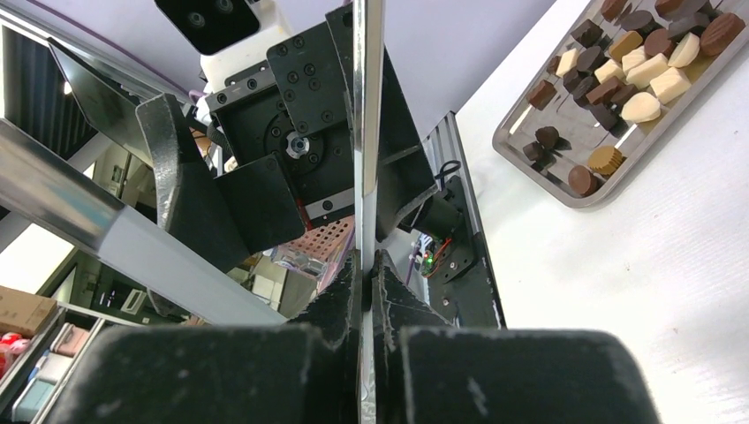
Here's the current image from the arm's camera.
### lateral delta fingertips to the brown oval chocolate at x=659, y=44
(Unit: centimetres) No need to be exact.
Right: 30 cm.

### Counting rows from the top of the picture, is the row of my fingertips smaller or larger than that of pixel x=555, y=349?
Smaller.

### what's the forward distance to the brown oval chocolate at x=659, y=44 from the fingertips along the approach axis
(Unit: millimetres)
302 mm.

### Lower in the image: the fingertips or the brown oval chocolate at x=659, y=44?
The fingertips.

